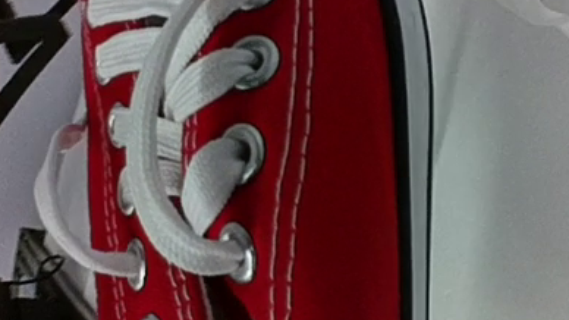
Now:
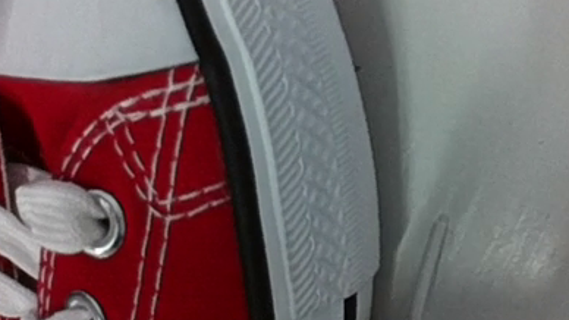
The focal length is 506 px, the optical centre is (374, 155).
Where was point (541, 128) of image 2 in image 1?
[459, 141]
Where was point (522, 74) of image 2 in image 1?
[453, 128]
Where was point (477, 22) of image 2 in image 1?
[441, 116]
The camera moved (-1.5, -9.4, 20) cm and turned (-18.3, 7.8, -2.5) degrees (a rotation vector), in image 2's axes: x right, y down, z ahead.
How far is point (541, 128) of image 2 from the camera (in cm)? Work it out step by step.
Match in image 1: (459, 141)
Lens distortion: too large to triangulate
Depth ~ 7.9 cm
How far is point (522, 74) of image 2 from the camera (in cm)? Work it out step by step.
Match in image 1: (453, 128)
Lens distortion: small
With the camera's turn undone = (453, 128) rotated by (18.3, -7.8, 2.5) degrees = (391, -39)
Disparity in x = 391 - 522 = -131 px
Pixels from centre = 391 - 374 = 17 px
Depth = (focal length * move right - pixels from centre * move ahead) / disparity = (506 * (-1.5) - 17 * 20) / (-131) = (-759 - 340) / (-131) = -1099 / (-131) = 8.4 cm
